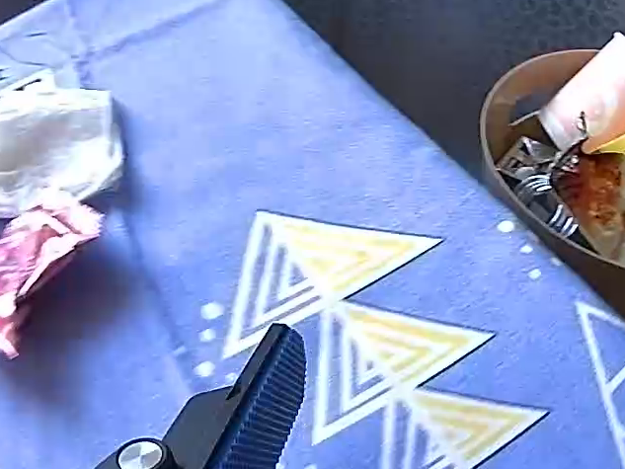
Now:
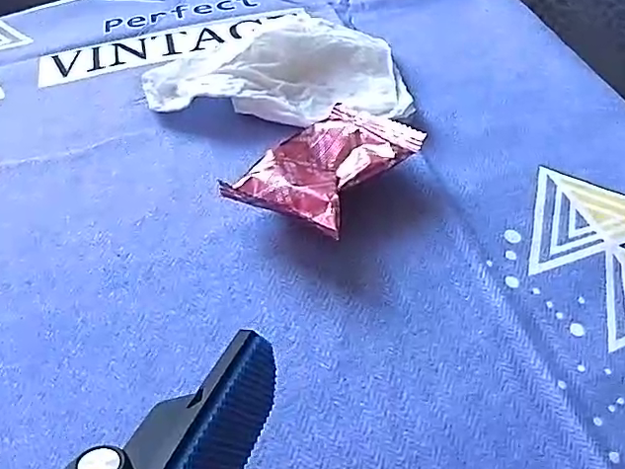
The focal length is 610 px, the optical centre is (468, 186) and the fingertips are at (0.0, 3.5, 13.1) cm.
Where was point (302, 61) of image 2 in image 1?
[15, 146]
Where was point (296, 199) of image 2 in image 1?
out of view
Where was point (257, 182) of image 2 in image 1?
out of view
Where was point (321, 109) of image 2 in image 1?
[36, 193]
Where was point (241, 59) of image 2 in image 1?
out of view
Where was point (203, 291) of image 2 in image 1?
out of view
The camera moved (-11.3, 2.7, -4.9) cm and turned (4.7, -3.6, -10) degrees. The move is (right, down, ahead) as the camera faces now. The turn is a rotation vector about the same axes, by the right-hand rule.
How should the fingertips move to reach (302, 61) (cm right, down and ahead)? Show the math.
Match in image 1: (15, 146)
Lens distortion: too large to triangulate
Estimated depth ≈ 29.8 cm
Right of the camera ≈ -8.4 cm
Down from the camera ≈ -6.4 cm
Offset = (right, down, depth) − fingertips = (-8.4, -6.4, 29.8) − (0.0, 3.5, 13.1) = (-8.4, -9.9, 16.7) cm
Between the fingers? no
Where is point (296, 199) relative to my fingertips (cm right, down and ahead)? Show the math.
Match in image 1: out of view, so can't triangulate
Estimated depth ≈ 23.1 cm
Right of the camera ≈ -6.7 cm
Down from the camera ≈ 0.5 cm
Offset = (right, down, depth) − fingertips = (-6.7, 0.5, 23.1) − (0.0, 3.5, 13.1) = (-6.7, -3.0, 10.0) cm
Between the fingers? no
